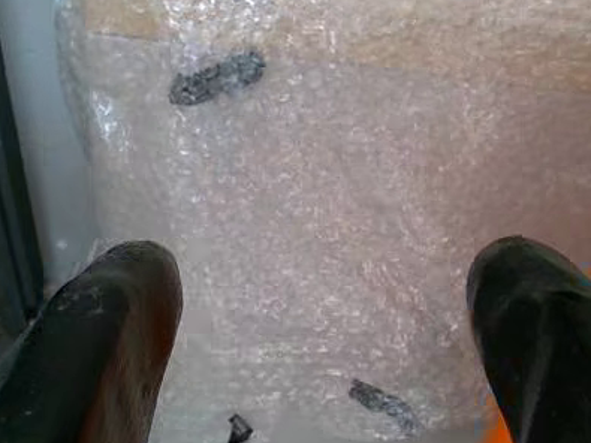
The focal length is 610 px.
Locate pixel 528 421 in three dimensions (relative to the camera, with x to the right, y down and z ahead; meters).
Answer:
(0.031, 0.027, 0.081)

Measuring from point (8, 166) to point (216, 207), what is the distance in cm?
72.6

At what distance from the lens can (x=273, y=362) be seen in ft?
1.320

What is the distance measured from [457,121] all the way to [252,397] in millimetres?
225

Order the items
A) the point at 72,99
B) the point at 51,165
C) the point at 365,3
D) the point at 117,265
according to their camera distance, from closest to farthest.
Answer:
the point at 117,265 → the point at 365,3 → the point at 72,99 → the point at 51,165

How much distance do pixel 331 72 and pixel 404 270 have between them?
0.126 m

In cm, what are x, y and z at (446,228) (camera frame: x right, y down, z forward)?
(8.8, 0.4, 35.7)

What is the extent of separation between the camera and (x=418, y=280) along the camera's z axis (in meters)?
0.371

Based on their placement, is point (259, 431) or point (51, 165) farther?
point (51, 165)

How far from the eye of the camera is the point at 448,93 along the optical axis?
327 millimetres

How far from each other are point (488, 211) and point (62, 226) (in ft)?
2.879

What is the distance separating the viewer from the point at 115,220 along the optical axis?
0.391 m

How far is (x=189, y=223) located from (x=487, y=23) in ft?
0.656

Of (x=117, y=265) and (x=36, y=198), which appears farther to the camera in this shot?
(x=36, y=198)

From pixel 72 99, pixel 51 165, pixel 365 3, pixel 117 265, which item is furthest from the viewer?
pixel 51 165

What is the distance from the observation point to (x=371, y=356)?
15.45 inches

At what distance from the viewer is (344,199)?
1.162 ft

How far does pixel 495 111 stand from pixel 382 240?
0.096 m

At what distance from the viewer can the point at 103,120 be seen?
0.360m

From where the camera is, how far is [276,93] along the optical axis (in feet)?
1.097

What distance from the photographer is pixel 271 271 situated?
0.377 m

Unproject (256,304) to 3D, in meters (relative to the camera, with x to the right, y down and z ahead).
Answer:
(-0.025, 0.053, 0.387)
